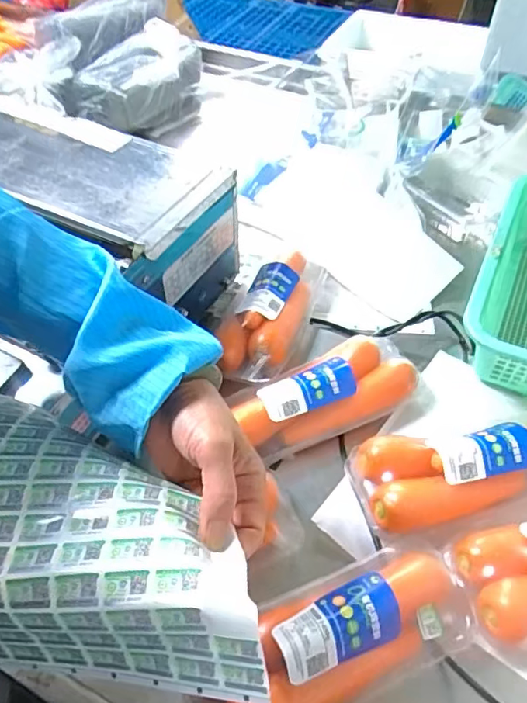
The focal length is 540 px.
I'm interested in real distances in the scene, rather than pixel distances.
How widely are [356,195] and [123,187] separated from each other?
0.381 meters

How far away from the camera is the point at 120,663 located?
1.050ft

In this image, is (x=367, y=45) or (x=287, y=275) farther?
(x=367, y=45)

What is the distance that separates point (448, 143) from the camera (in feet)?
3.085

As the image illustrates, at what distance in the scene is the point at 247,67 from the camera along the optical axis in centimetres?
114.9

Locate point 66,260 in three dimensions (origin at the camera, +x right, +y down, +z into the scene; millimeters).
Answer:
(-138, -64, 378)

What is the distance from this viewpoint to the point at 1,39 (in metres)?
1.214

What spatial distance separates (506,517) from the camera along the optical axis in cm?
50.9

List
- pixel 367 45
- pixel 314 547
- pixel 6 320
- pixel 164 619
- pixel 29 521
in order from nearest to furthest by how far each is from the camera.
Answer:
1. pixel 164 619
2. pixel 29 521
3. pixel 6 320
4. pixel 314 547
5. pixel 367 45

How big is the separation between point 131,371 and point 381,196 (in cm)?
58.6

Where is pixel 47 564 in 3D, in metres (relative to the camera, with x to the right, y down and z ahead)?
(-0.124, 0.122, 0.306)

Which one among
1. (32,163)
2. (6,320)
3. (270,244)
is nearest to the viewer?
(6,320)

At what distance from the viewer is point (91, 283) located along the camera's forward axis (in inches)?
15.01

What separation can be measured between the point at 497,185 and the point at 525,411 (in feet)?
1.384

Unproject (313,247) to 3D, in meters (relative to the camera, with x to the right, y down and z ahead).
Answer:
(0.074, -0.154, 0.809)

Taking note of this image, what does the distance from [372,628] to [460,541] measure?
0.121 m

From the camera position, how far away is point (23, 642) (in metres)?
0.326

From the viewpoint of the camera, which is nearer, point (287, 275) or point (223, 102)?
point (287, 275)

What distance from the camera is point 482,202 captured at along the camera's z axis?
0.863 m

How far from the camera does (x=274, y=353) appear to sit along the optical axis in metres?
0.621

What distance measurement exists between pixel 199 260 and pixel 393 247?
30.2 cm

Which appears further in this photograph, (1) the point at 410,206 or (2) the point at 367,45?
(2) the point at 367,45

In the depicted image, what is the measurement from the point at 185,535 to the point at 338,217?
2.007ft
